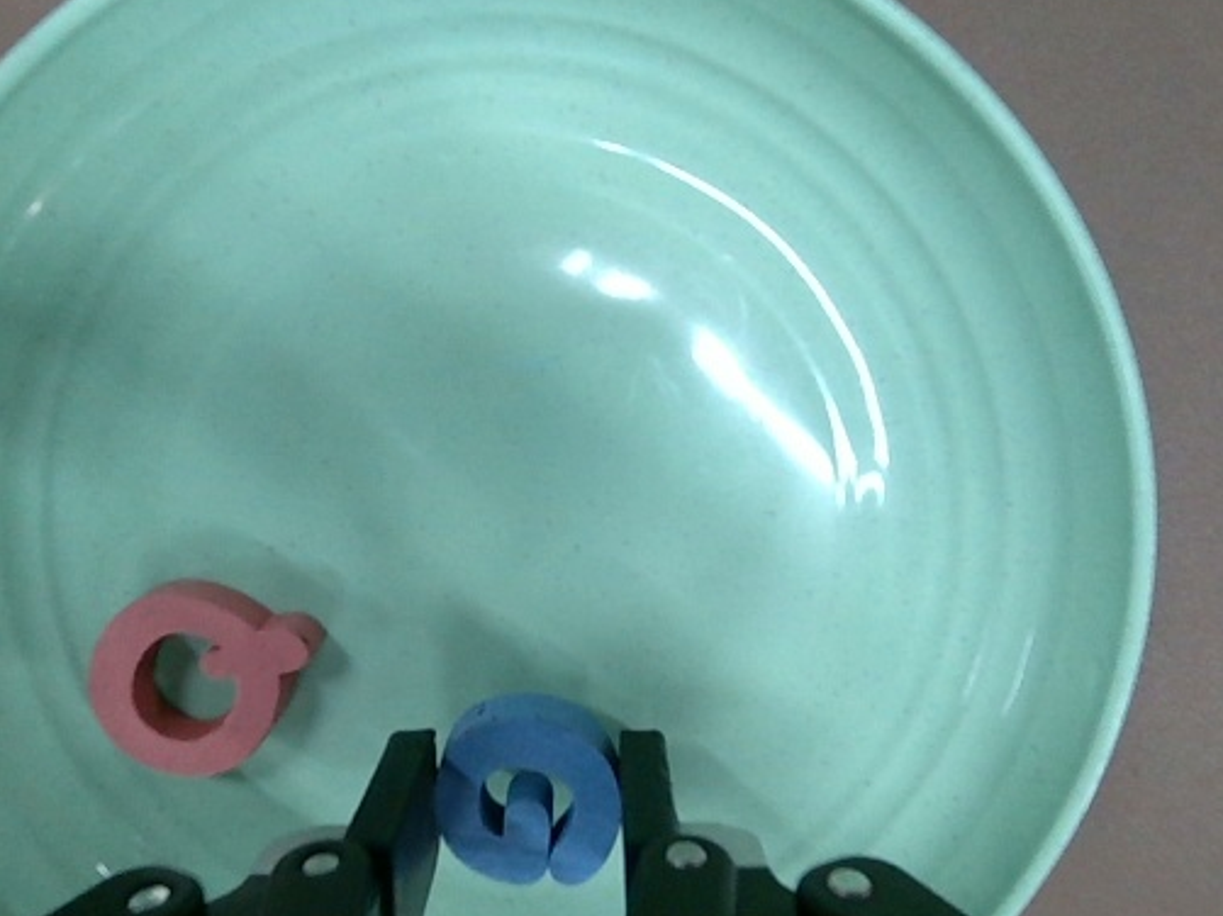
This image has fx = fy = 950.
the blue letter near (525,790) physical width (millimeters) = 28
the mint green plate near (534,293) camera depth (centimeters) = 15.5
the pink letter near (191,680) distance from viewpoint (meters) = 0.162
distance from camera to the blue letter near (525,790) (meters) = 0.144
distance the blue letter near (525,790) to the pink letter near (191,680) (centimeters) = 6.3
